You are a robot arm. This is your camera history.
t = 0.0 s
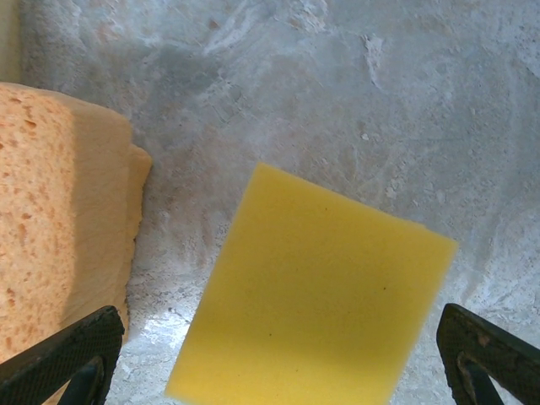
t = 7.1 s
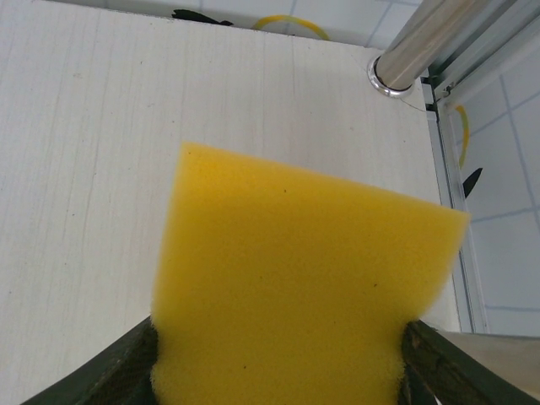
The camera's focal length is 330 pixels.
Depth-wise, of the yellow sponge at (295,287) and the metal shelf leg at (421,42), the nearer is the yellow sponge.
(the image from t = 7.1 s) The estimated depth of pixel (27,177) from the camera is 0.145 meters.
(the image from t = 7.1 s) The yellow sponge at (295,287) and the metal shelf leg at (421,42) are 0.153 meters apart.
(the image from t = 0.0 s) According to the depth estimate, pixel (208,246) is 0.165 meters from the camera.
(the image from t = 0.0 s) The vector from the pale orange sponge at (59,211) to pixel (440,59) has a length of 0.170 meters.
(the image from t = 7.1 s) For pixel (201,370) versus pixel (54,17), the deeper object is pixel (54,17).
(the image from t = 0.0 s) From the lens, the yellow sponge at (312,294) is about 0.105 meters away.
